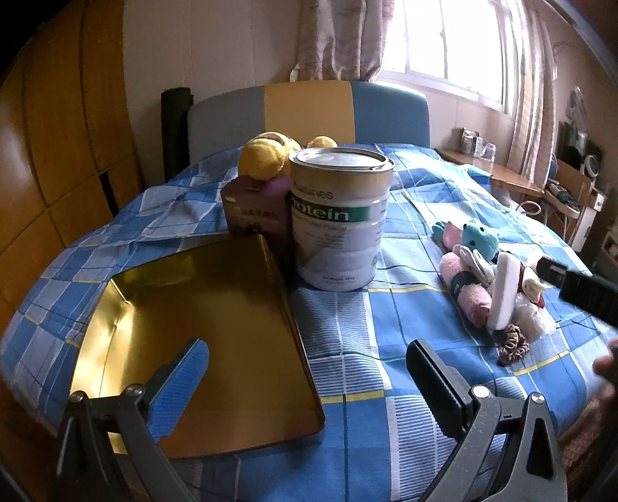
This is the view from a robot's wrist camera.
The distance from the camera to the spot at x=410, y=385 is 0.20 metres.
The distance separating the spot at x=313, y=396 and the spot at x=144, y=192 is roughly 0.84 metres.
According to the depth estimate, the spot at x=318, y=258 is 0.29 metres from the camera.
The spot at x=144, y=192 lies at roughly 0.66 metres from the camera.
